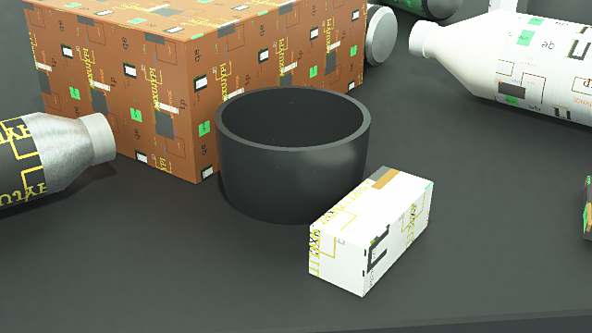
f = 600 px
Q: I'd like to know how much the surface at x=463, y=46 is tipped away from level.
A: Approx. 72°.
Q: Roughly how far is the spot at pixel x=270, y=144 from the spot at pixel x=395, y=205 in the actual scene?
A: Approx. 12.1 cm.
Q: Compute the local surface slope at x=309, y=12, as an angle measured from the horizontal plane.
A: Approx. 90°.
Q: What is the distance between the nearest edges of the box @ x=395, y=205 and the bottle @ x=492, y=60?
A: Approx. 16.6 cm.
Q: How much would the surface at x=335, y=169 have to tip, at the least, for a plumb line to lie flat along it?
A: Approx. 2°.
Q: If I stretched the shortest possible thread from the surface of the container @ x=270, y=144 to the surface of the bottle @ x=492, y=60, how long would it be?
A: Approx. 13.9 cm.
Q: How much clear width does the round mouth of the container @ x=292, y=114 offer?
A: Approx. 8.1 cm.
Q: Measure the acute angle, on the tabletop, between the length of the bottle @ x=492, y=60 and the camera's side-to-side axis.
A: Approx. 39°.
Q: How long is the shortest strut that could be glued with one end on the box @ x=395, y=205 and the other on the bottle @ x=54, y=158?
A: Approx. 14.5 cm.
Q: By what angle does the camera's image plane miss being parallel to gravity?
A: Approx. 29°.
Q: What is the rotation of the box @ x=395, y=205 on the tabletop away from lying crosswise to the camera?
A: Approx. 55°.
